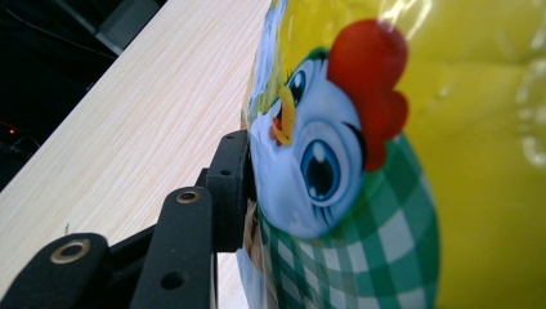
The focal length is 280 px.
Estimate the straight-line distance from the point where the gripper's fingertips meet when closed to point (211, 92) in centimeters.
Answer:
19.6

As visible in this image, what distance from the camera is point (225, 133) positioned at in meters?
0.245

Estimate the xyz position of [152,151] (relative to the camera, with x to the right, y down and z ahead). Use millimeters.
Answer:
(-121, -3, 282)

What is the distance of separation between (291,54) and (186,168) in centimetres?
20.3

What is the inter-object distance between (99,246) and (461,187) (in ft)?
0.227

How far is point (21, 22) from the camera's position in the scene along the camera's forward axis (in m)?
1.259

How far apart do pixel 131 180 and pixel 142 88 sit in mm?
141

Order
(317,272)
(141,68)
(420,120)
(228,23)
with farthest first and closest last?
(141,68) → (228,23) → (317,272) → (420,120)

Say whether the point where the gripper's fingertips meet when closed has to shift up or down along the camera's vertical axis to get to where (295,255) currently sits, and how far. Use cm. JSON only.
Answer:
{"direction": "down", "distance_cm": 1.8}

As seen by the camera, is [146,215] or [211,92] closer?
[146,215]

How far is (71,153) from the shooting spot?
0.364m

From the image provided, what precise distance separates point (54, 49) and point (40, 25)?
0.403 ft

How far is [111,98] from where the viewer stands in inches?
15.18

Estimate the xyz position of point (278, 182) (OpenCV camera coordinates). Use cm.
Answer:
(0.2, 0.7, 7.0)

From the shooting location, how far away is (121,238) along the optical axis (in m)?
0.244

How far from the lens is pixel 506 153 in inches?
1.43

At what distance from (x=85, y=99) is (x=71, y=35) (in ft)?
4.276

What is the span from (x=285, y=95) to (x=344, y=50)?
20 mm

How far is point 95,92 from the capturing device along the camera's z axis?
1.387 feet

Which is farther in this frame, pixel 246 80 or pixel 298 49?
pixel 246 80

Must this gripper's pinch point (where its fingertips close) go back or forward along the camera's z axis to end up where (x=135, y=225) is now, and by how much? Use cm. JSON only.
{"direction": "forward", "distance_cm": 13.1}

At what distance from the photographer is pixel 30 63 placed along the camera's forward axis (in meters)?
1.353

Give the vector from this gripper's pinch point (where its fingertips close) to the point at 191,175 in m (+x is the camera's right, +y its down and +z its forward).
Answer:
(-0.080, 0.012, 0.127)

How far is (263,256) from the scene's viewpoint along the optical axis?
8.2 cm

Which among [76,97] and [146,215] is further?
[76,97]

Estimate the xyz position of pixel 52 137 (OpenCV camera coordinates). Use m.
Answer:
(-0.334, -0.026, 0.421)

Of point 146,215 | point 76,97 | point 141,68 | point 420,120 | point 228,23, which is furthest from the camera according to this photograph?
point 76,97
